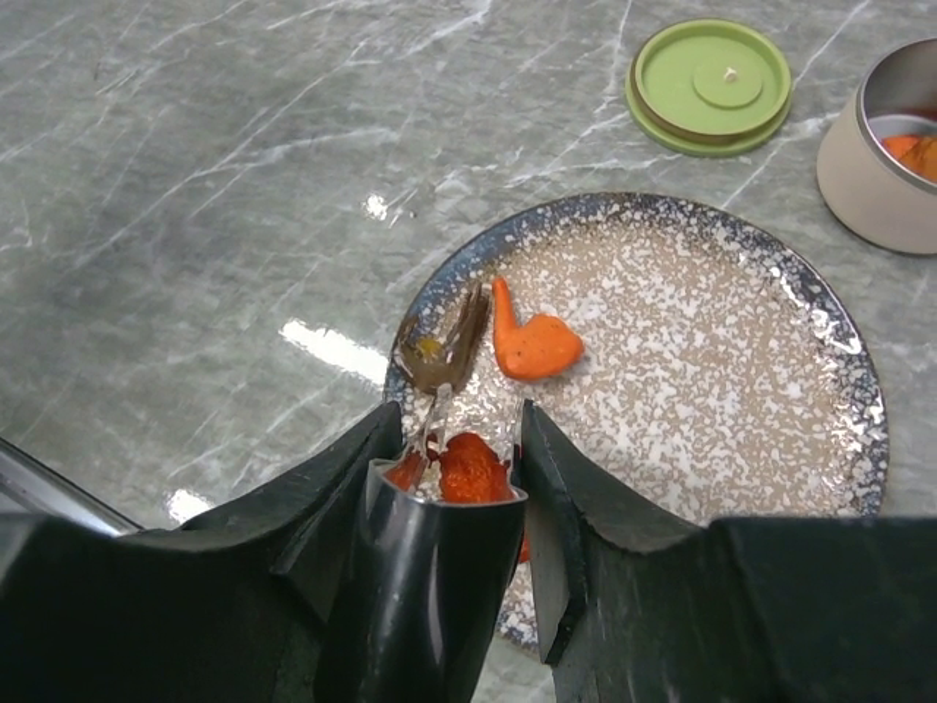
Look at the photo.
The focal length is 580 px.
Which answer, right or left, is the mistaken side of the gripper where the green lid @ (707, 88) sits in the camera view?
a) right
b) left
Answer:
b
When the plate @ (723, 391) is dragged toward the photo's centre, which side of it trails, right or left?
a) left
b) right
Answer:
b
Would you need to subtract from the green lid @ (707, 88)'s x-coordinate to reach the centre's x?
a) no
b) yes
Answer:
b
